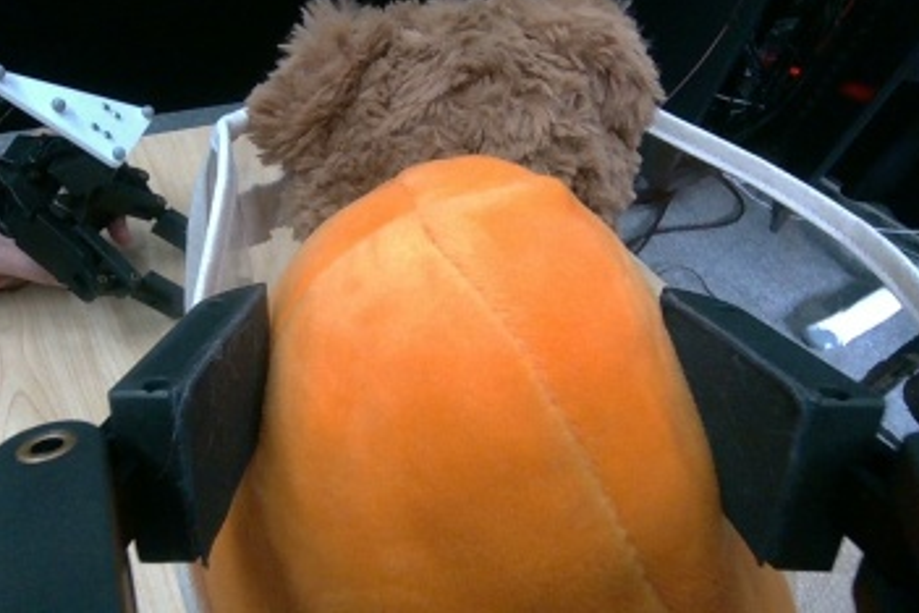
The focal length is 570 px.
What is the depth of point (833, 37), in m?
1.56
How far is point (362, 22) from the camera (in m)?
0.19
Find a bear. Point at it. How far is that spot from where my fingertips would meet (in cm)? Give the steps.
Where the fingertips would meet: at (447, 331), depth ~ 11.2 cm
Bear: at (451, 74), depth ~ 17.6 cm
Forward = object depth - fingertip depth = 17.6 - 11.2 = 6.4 cm
Right of the fingertips ~ 0.6 cm
Down from the fingertips ~ -7.6 cm
Distance = sqrt(forward**2 + right**2 + down**2) = sqrt(6.4**2 + 0.6**2 + (-7.6)**2) = 10.0 cm
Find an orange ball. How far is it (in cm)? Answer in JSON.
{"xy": [477, 404], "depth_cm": 7.4}
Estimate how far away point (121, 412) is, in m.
0.07
